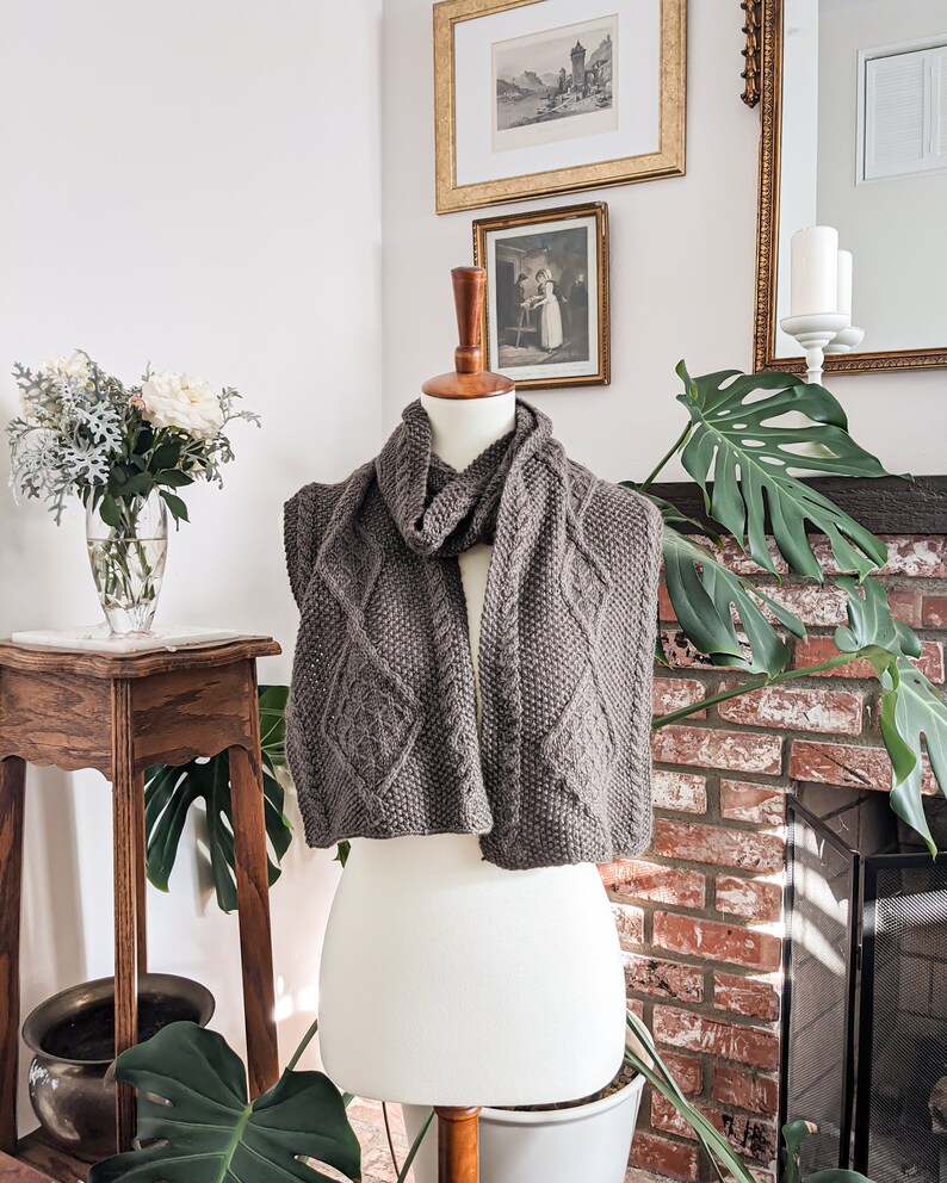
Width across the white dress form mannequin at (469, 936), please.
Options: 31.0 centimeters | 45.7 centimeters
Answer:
31.0 centimeters
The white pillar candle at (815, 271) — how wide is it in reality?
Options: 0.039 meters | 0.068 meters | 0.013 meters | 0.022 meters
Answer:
0.068 meters
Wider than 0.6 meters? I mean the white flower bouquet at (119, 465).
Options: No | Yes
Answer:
No
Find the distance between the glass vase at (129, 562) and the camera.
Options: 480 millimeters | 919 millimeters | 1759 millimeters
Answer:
1759 millimeters
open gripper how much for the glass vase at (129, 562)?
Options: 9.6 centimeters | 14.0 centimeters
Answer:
9.6 centimeters
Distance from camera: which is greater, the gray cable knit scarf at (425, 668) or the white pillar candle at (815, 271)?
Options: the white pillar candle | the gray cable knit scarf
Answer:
the white pillar candle
